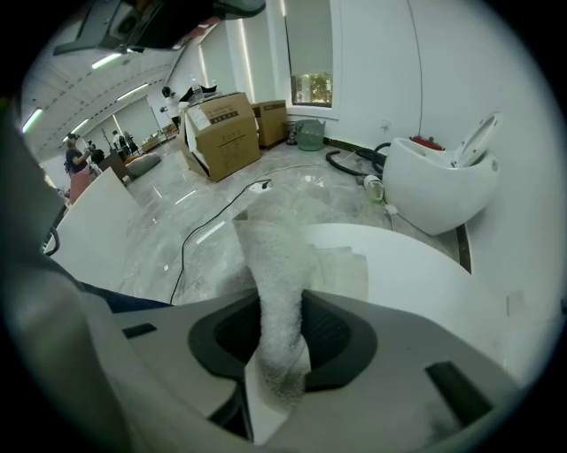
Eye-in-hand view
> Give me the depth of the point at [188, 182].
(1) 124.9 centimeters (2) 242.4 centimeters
1
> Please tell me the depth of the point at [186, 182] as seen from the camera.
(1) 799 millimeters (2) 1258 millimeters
2
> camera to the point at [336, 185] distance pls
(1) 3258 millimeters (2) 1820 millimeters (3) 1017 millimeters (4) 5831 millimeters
3
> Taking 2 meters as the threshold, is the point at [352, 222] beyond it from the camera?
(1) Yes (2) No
2
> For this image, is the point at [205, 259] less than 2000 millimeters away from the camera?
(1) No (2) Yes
2
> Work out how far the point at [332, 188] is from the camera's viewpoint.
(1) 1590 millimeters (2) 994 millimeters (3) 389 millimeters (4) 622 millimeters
2
